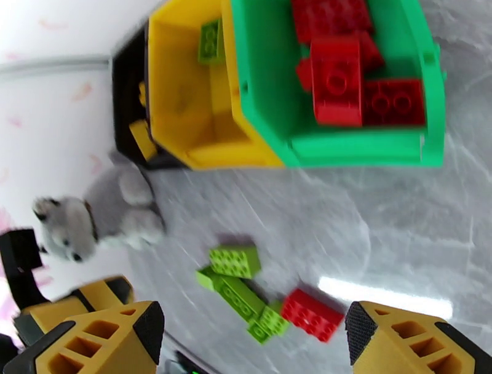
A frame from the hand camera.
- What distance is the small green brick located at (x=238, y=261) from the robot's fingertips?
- Estimated at 7.7 in.
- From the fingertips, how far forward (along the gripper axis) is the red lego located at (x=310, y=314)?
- 3.6 in forward.
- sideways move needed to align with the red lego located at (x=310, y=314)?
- Something like 2.1 in to the right.
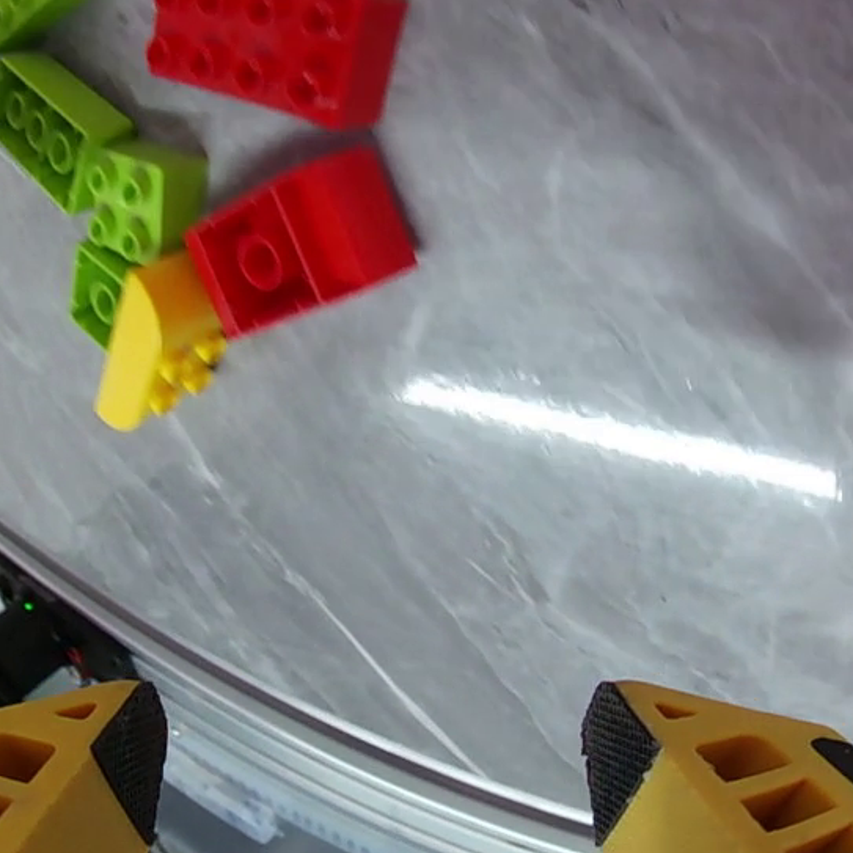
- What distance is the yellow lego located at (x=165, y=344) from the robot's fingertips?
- Estimated at 4.9 in.
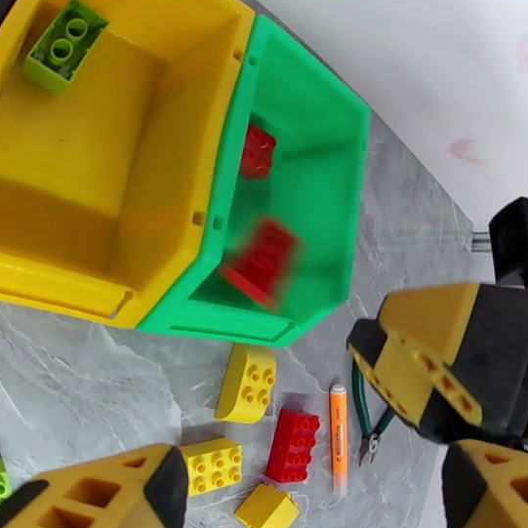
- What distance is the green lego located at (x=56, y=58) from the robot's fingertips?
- Estimated at 8.5 in.
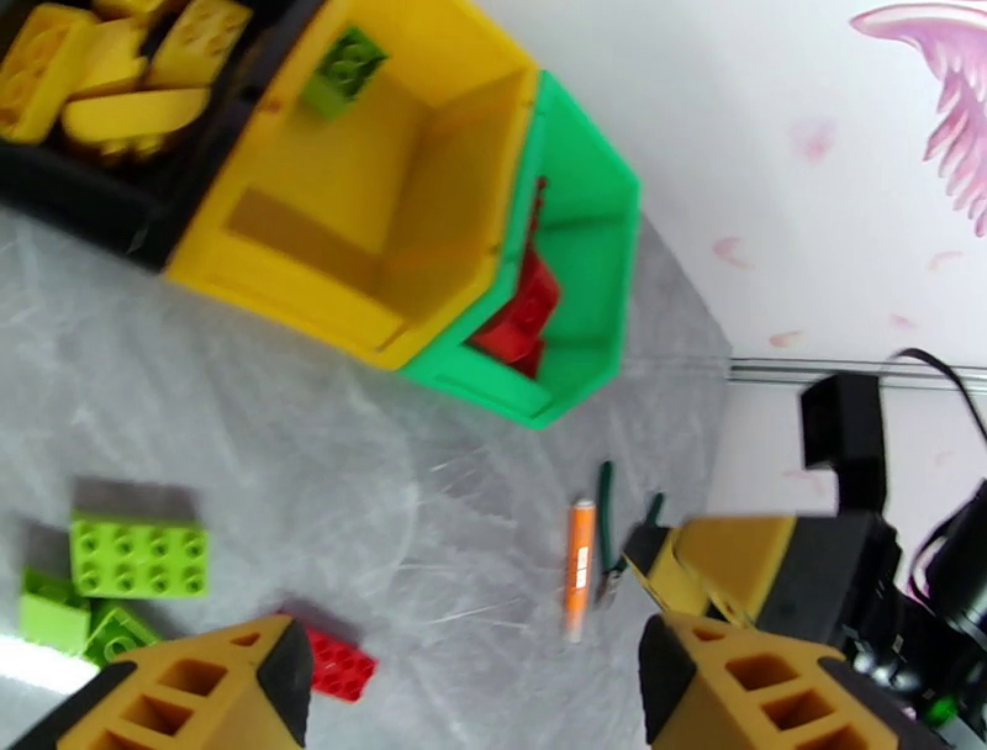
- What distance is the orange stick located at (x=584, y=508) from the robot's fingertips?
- Estimated at 13.3 in.
